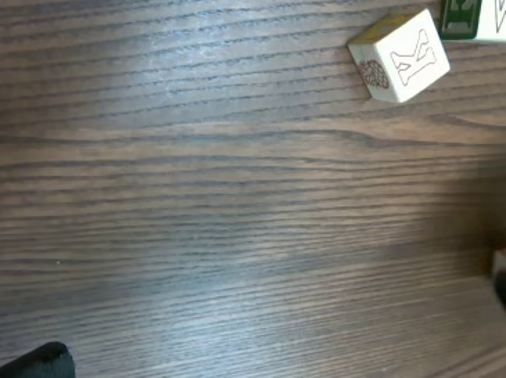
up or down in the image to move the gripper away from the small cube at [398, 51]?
Down
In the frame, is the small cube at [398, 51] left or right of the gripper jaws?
Right
